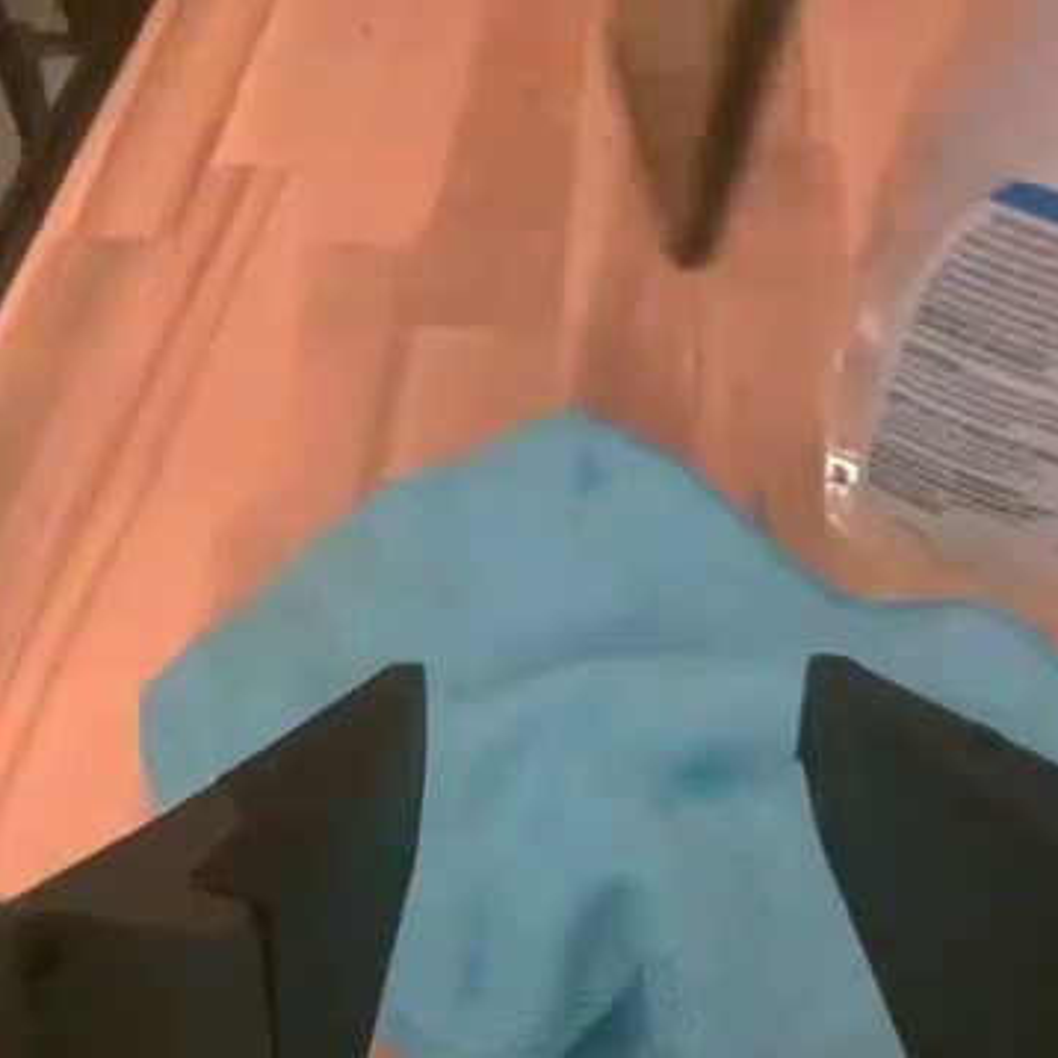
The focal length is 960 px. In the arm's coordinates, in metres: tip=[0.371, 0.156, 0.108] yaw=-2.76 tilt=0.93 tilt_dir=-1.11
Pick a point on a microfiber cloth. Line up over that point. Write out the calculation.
Microfiber cloth: pixel (625, 926)
Spot straight below the gripper: (621, 895)
Gap right in the image ≈ 0.000 m
Gap up in the image ≈ -0.005 m
Image right, in the arm's axes = (cos(yaw), sin(yaw)) = (cos(-2.76), sin(-2.76)) = (-0.928, -0.372)
Image up, in the arm's axes = (-sin(yaw), cos(yaw)) = (0.372, -0.928)
Move = gap right × image right + gap up × image up = 0.000 × (-0.928, -0.372) + (-0.005) × (0.372, -0.928) = (-0.002, 0.005) m
Target = tip + move = (0.371, 0.156) + (-0.002, 0.005) = (0.369, 0.161) m
Length of the move = √((-0.002)² + 0.005²) = 0.005 m
Lined up to begin with (within 0.02 m)? 0.005 < 0.02, so yes
